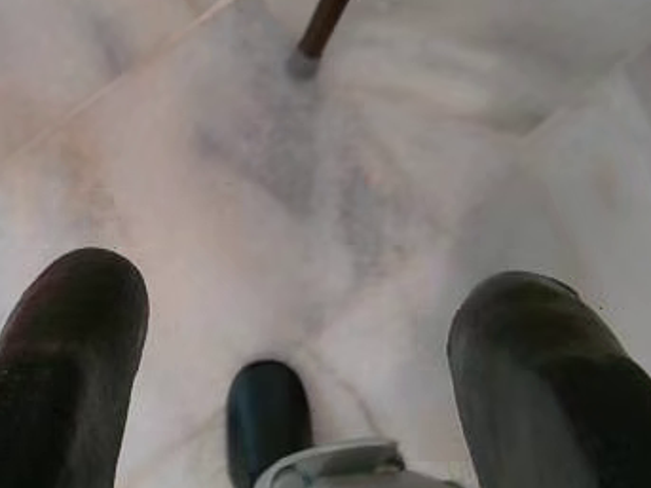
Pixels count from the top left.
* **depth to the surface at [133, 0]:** 65.6 centimeters.
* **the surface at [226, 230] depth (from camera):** 65.1 centimeters.
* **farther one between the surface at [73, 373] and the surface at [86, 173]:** The surface at [86, 173].
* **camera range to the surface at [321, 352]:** 65.5 centimeters.
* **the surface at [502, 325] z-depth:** 9.5 centimeters.
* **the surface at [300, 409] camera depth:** 62.3 centimeters.
